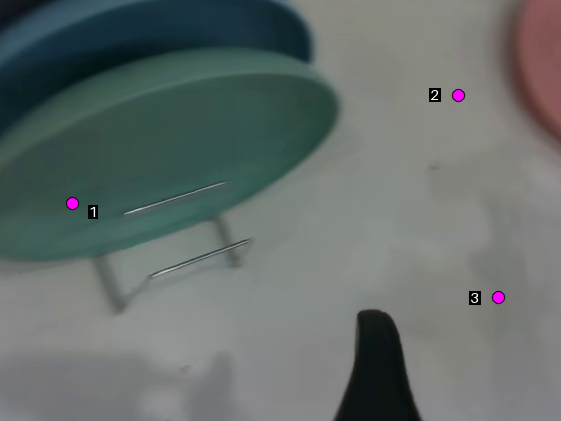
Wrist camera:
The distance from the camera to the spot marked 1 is 315 mm.
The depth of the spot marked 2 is 504 mm.
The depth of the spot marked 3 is 468 mm.
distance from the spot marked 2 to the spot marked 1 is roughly 342 mm
